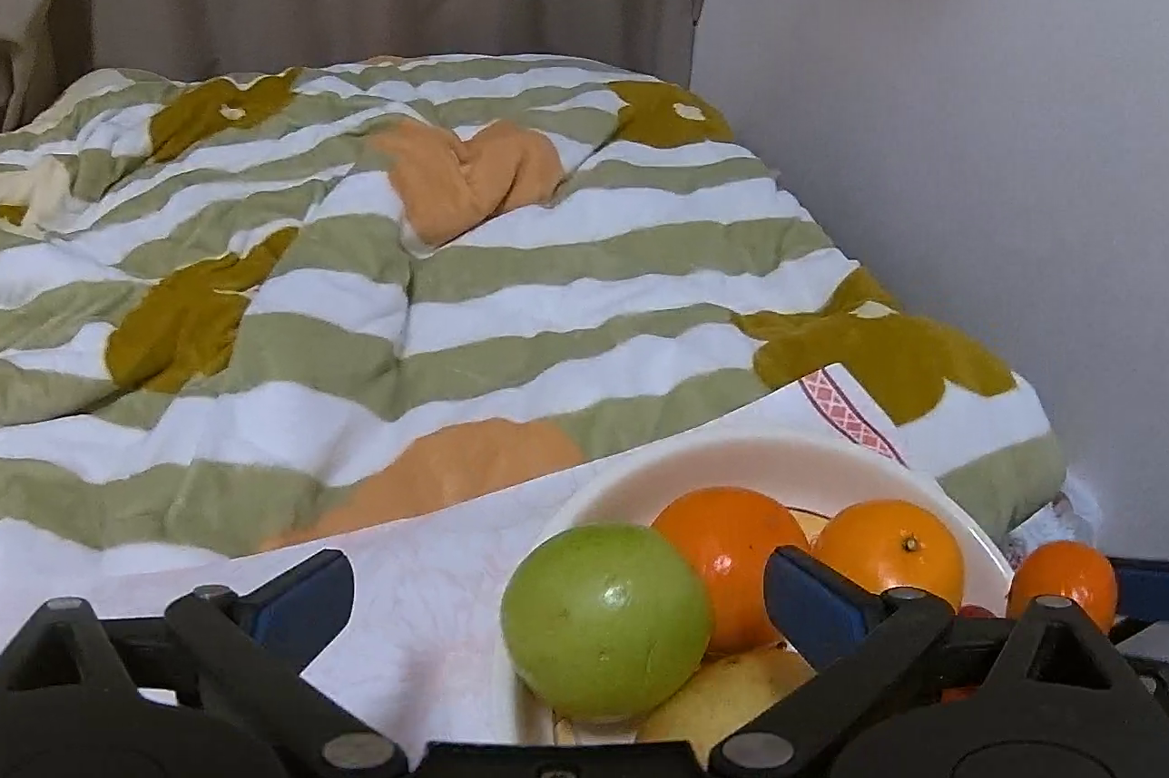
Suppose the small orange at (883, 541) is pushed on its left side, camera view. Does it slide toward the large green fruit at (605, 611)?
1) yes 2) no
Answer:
2) no
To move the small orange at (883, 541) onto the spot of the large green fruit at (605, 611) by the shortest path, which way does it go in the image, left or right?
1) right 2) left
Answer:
2) left
